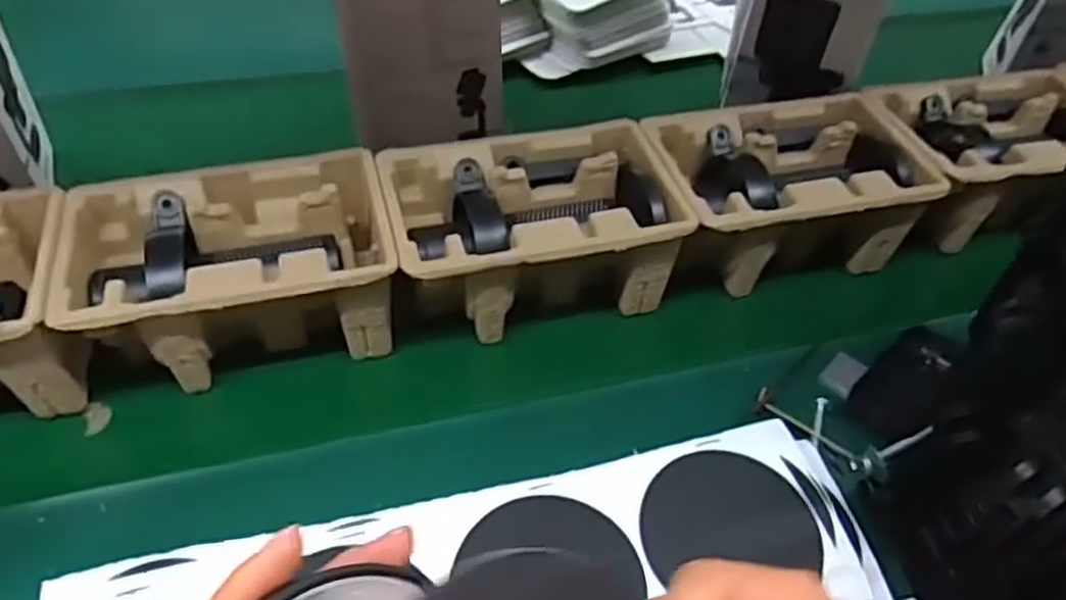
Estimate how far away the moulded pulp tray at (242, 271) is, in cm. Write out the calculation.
Edge pixels: (45, 309), (397, 259)
Real size ~ 27.2 cm
Size in pixels = sqrt((397 - 45)**2 + (309 - 259)**2) = 356 px
Focal length ~ 760 px
Distance = focal length * real size / size in pixels = 760 * 27.2 / 356 = 58.1 cm
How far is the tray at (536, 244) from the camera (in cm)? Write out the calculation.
Edge pixels: (398, 258), (698, 219)
Real size ~ 25.2 cm
Size in pixels = sqrt((698 - 398)**2 + (258 - 219)**2) = 303 px
Distance = focal length * real size / size in pixels = 760 * 25.2 / 303 = 63.2 cm
